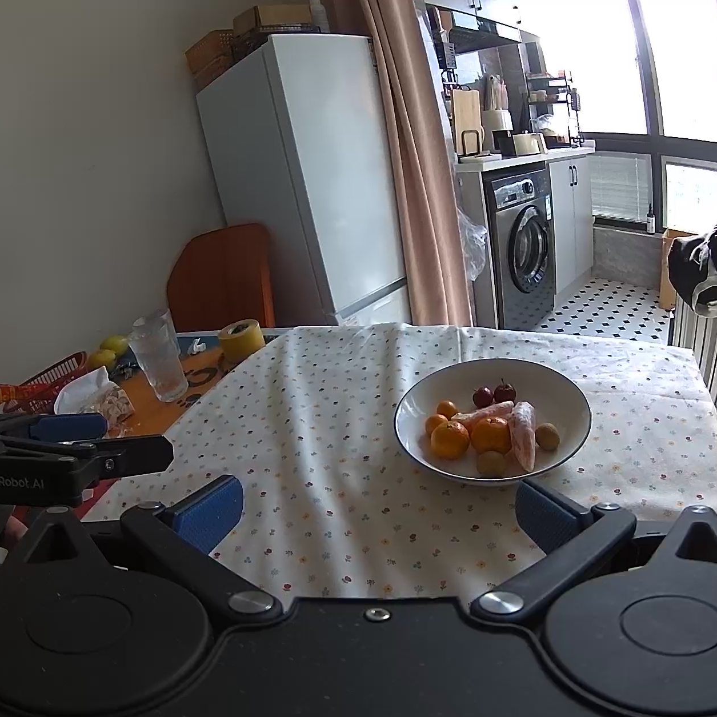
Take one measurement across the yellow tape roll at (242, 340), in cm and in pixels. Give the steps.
Actual size: about 8.0 cm
Edges: (221, 348), (262, 332)
Apparent size = sqrt((262 - 221)^2 + (348 - 332)^2) = 44 px
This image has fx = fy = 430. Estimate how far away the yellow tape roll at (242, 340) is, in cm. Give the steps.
Distance from the camera = focal length * actual size / apparent size = 430 * 8.0 / 44 = 78.2 cm
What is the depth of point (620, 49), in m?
1.73
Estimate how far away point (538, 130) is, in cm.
224.4
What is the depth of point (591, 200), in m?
2.36
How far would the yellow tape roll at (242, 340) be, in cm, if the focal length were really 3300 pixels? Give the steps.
Distance from the camera = focal length * actual size / apparent size = 3300 * 8.0 / 44 = 600.0 cm
